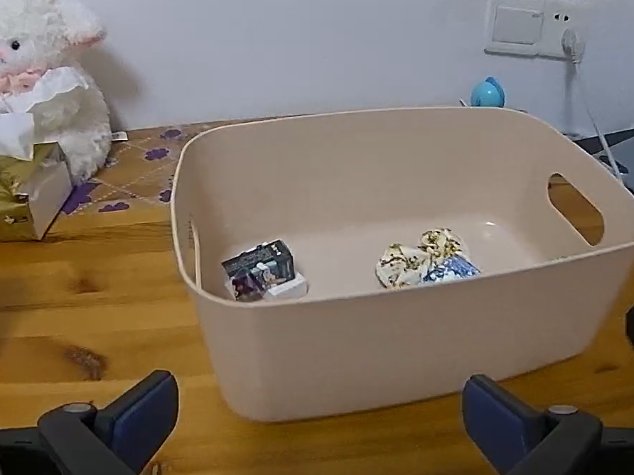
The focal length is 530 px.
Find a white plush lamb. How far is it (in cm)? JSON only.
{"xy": [44, 75], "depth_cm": 49.6}
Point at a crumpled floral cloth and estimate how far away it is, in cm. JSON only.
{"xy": [424, 260], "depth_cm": 42.2}
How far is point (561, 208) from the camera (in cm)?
53.4
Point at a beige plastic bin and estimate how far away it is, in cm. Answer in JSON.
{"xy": [406, 359], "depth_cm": 28.8}
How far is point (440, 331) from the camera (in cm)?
27.6
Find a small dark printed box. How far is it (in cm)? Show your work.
Pixel: (261, 270)
Endpoints: (231, 285), (291, 257)
Span in pixels = sqrt((291 - 231)**2 + (285 - 257)**2) = 66 px
Physical span ~ 4.9 cm
Depth = focal length * physical span / span in pixels = 530 * 4.9 / 66 = 39.3 cm
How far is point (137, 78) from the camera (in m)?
0.638
